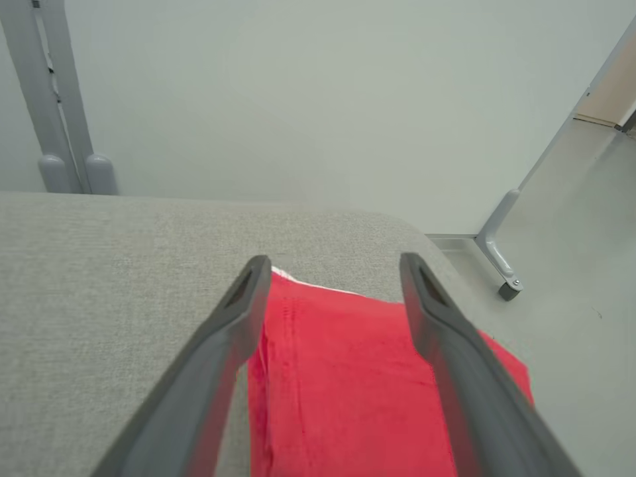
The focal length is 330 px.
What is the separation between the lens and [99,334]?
19.7 cm

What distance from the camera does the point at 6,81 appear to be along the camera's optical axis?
445 mm

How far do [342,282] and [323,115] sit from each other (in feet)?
1.367

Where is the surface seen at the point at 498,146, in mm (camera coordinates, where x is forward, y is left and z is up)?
(754, -423, 216)

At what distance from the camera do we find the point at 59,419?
0.525 feet

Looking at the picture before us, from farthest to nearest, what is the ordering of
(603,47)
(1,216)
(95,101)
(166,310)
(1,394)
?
(603,47)
(95,101)
(1,216)
(166,310)
(1,394)

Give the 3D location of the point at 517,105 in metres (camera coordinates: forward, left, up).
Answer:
(0.689, -0.429, 0.288)

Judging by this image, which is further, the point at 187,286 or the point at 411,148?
the point at 411,148

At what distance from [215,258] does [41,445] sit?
0.498ft

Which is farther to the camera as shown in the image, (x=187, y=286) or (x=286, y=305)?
(x=187, y=286)

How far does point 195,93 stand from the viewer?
0.525 m

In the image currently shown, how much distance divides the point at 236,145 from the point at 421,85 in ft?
1.200

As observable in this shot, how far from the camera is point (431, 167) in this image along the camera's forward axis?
2.471 feet

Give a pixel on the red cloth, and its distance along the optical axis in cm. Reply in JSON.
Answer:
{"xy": [342, 371], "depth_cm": 17.1}

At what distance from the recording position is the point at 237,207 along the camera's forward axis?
0.336m

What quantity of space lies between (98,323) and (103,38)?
44.3 centimetres

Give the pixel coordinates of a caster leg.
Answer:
[499, 264]

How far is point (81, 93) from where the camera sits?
1.591ft

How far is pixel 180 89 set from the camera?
1.690 feet
